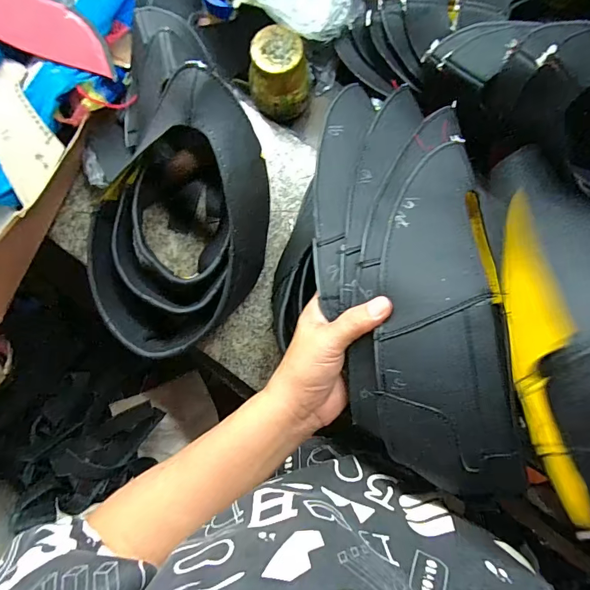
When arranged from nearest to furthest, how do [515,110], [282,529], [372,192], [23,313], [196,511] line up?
1. [282,529]
2. [196,511]
3. [372,192]
4. [515,110]
5. [23,313]

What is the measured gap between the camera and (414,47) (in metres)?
0.43

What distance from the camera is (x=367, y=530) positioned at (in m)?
0.28

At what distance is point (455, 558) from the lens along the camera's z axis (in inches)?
10.56

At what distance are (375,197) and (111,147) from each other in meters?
0.32

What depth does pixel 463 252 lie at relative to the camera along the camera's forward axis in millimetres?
278

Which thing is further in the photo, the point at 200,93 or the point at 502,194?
the point at 502,194

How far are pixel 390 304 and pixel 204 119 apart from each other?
22.7cm

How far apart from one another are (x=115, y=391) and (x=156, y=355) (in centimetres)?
32.6

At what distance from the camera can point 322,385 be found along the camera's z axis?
0.947 ft

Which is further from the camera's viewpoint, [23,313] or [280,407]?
[23,313]

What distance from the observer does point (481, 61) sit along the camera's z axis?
391 mm

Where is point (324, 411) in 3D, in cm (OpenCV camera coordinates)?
(2.3, 9.0, 30.2)

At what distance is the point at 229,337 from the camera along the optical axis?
0.45 meters

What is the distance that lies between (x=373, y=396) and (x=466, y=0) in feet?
1.36

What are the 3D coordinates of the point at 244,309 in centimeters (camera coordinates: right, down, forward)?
(-5.8, 1.7, 45.0)

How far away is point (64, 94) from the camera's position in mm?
409

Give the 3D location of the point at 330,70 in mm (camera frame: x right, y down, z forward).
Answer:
(44, -279, 485)

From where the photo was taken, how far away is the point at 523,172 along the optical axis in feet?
1.31

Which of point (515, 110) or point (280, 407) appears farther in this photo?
point (515, 110)

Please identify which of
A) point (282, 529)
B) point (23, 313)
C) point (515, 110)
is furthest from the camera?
point (23, 313)

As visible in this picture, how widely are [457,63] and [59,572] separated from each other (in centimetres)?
52.1

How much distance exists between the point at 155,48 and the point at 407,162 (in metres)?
0.27
